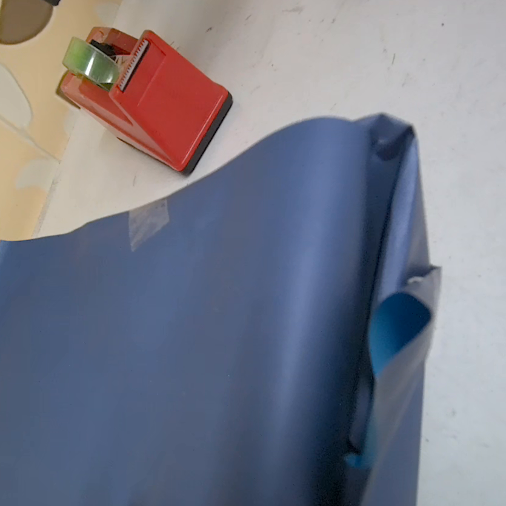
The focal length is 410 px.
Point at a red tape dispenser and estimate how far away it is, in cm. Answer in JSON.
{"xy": [132, 81], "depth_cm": 24.8}
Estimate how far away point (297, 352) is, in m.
0.08
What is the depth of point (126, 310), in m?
0.13
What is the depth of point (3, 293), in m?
0.20
